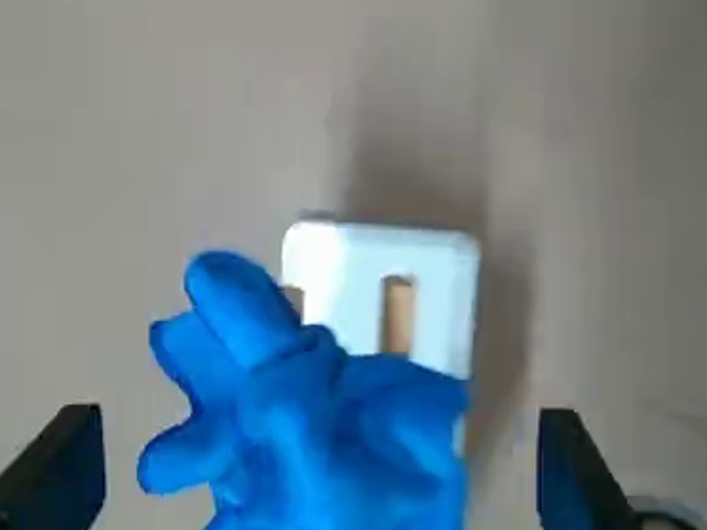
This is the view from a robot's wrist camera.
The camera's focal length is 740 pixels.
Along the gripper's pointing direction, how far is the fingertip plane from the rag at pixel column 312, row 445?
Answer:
Estimated 0.088 m.
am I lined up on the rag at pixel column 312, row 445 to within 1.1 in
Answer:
no
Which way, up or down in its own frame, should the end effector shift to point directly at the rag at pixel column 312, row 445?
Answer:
You'd move down.
